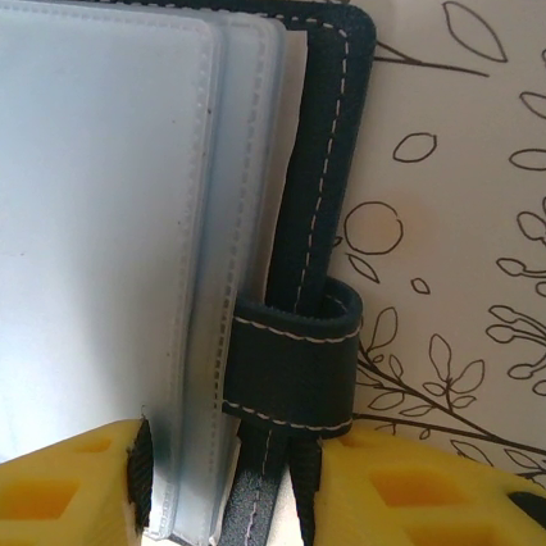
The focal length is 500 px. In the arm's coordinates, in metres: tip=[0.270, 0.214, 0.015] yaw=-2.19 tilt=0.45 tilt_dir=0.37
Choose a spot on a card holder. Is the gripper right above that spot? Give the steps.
Card holder: at (340, 32)
Spot straight below the gripper: (224, 440)
Offset right in the image ≈ 0.019 m
Offset up in the image ≈ 0.069 m
Image right, in the arm's axes = (cos(yaw), sin(yaw)) = (cos(-2.19), sin(-2.19)) = (-0.580, -0.814)
Image up, in the arm's axes = (-sin(yaw), cos(yaw)) = (0.814, -0.580)
Move = offset right × image right + offset up × image up = 0.019 × (-0.580, -0.814) + 0.069 × (0.814, -0.580) = (0.045, -0.055) m
New position = tip + move = (0.270, 0.214) + (0.045, -0.055) = (0.315, 0.159) m
Length of the move = √(0.045² + (-0.055)²) = 0.071 m
Lined up (within 0.02 m)? 0.071 ≥ 0.02, so no
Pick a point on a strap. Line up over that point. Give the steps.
Strap: at (292, 364)
Spot straight below the gripper: (224, 440)
Offset right in the image ≈ 0.015 m
Offset up in the image ≈ 0.022 m
Image right, in the arm's axes = (cos(yaw), sin(yaw)) = (cos(-2.19), sin(-2.19)) = (-0.580, -0.814)
Image up, in the arm's axes = (-sin(yaw), cos(yaw)) = (0.814, -0.580)
Move = offset right × image right + offset up × image up = 0.015 × (-0.580, -0.814) + 0.022 × (0.814, -0.580) = (0.009, -0.025) m
New position = tip + move = (0.270, 0.214) + (0.009, -0.025) = (0.279, 0.189) m
Length of the move = √(0.009² + (-0.025)²) = 0.027 m
Lined up before moving (within 0.02 m)? 0.027 ≥ 0.02, so no
